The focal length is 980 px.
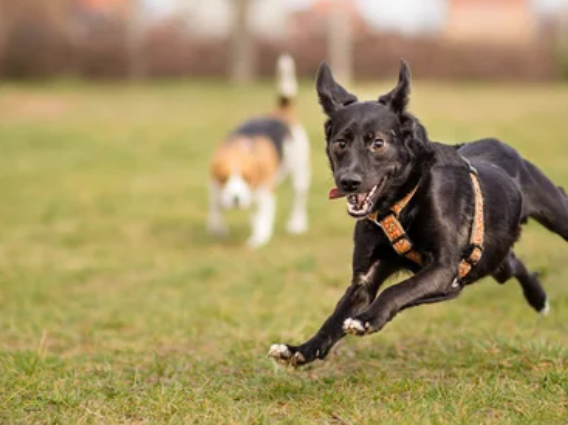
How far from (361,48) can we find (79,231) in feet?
66.5

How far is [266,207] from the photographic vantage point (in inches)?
412

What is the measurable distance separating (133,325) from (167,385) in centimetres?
182

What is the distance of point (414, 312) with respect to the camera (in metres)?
6.73

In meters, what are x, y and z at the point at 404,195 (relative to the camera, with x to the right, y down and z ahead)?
(0.57, -0.08, 4.60)

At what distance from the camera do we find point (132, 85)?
27467 mm

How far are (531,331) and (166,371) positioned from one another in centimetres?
225

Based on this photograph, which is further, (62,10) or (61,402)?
(62,10)

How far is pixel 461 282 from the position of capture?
4.88 meters

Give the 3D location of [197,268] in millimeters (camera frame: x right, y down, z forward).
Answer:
(-770, 496, 8768)

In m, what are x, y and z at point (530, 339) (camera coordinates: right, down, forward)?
(1.44, 0.74, 5.67)

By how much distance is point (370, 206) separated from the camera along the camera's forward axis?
14.7 feet

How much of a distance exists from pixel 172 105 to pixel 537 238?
533 inches

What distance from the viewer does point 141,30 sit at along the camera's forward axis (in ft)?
96.7

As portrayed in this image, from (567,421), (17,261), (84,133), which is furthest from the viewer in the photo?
(84,133)

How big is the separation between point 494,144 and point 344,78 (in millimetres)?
23382

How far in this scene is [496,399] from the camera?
176 inches

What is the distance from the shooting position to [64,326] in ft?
22.1

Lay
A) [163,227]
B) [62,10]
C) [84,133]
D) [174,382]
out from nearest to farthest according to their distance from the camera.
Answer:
[174,382], [163,227], [84,133], [62,10]

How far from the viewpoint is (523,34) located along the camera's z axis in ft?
111

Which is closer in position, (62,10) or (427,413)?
(427,413)

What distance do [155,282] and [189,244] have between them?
76.2 inches

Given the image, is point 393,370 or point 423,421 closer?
point 423,421
